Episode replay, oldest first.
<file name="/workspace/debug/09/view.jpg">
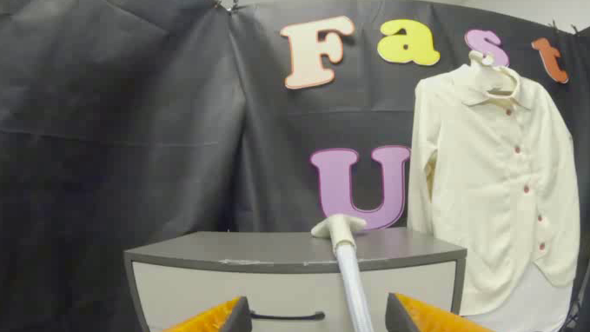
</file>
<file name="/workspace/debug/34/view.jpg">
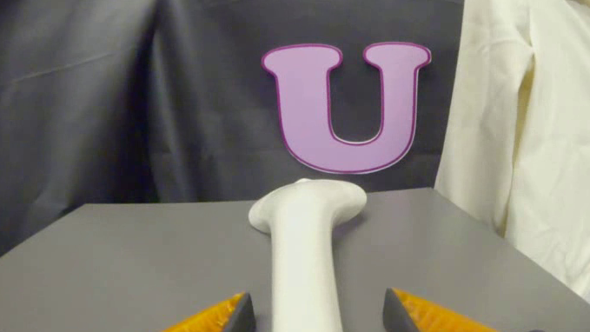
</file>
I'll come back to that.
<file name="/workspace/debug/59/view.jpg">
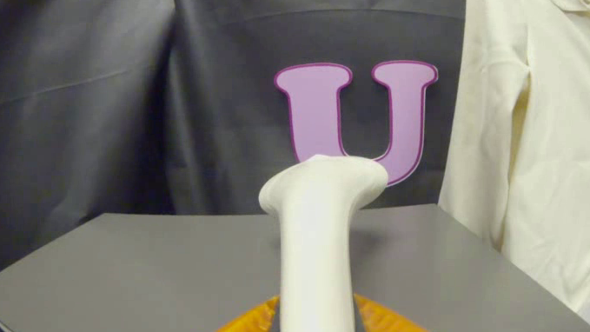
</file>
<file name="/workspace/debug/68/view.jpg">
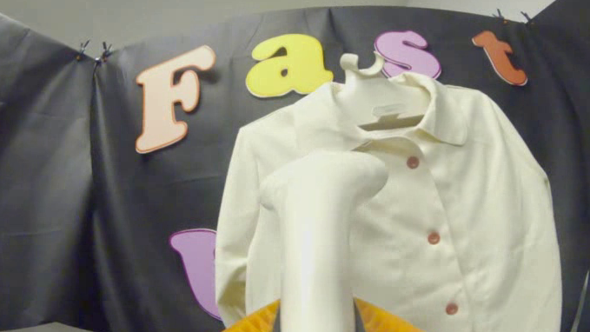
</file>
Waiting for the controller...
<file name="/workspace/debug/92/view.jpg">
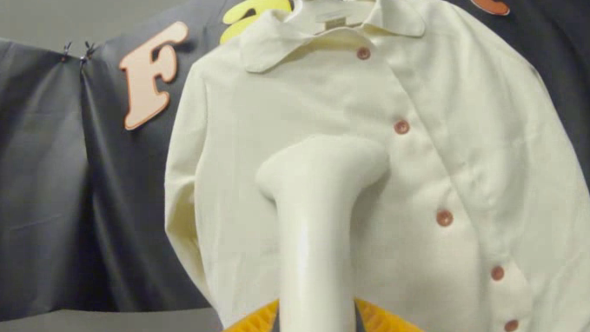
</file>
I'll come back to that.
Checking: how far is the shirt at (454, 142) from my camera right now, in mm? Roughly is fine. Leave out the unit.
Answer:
232
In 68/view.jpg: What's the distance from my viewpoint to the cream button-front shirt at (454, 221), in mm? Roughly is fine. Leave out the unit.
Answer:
278
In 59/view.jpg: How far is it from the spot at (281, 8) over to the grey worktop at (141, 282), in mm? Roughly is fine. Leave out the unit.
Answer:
571
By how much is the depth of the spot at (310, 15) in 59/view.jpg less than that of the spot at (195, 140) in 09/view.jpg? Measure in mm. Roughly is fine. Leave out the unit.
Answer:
234
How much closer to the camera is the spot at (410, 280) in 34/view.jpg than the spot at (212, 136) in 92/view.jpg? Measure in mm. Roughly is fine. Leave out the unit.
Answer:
109
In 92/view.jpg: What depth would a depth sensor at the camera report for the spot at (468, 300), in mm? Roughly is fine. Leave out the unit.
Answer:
180
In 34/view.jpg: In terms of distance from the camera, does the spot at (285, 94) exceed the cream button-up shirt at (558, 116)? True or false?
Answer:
true
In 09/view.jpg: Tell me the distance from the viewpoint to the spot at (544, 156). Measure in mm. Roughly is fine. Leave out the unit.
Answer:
464
